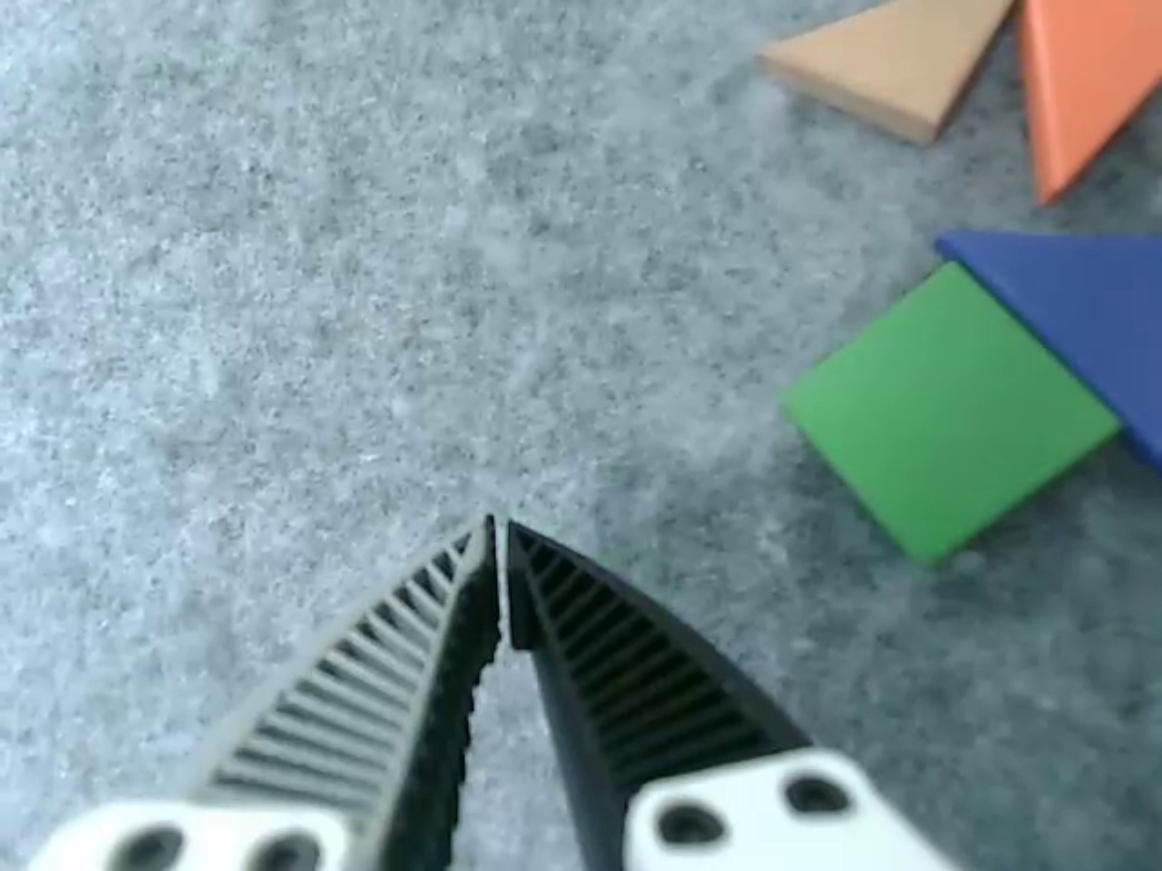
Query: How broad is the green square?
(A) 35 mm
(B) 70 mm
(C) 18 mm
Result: A
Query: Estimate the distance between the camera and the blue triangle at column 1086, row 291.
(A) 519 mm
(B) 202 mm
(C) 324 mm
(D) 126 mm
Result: D
